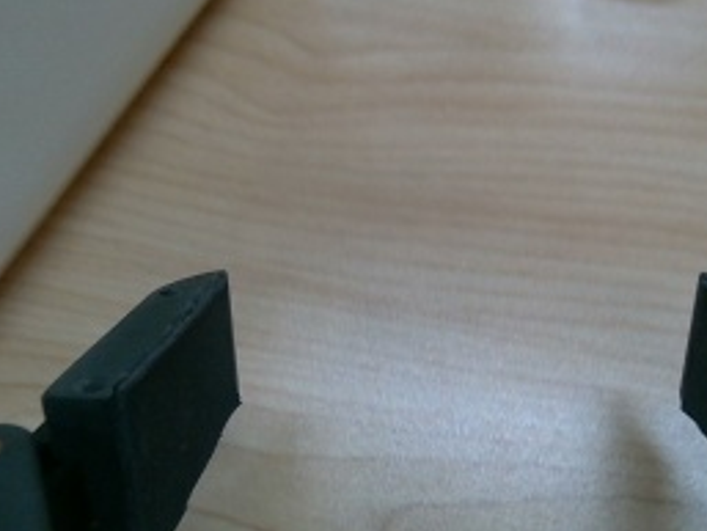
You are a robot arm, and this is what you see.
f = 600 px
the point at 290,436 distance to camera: 12cm.
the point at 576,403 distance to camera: 11cm.
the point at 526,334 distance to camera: 12cm.
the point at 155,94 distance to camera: 17cm.
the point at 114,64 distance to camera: 15cm.
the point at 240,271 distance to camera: 14cm.
